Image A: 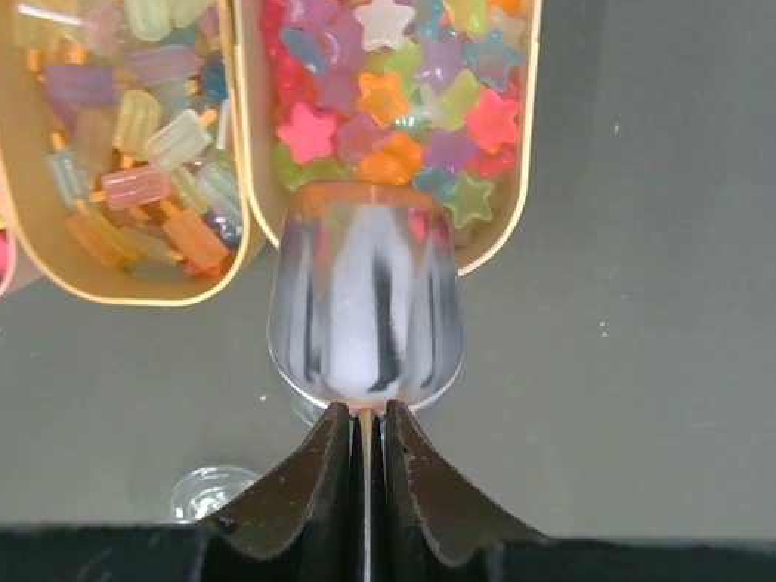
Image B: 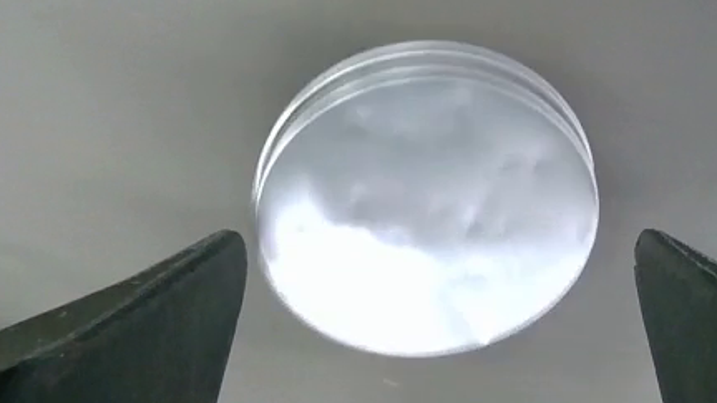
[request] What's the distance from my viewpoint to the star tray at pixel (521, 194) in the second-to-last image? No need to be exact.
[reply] Roughly 204 millimetres
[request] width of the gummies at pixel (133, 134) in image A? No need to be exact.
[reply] Roughly 18 millimetres
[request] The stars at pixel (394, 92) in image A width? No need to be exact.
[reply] Roughly 18 millimetres
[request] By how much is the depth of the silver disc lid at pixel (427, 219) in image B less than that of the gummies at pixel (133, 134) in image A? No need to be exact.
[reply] 100 millimetres
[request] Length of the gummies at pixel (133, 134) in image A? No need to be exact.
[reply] Roughly 28 millimetres
